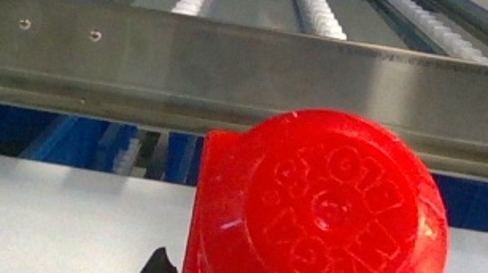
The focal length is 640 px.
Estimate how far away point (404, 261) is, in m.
0.071
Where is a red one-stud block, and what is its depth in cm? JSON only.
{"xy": [320, 237], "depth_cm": 7.1}
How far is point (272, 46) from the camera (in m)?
0.502
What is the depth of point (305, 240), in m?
0.070
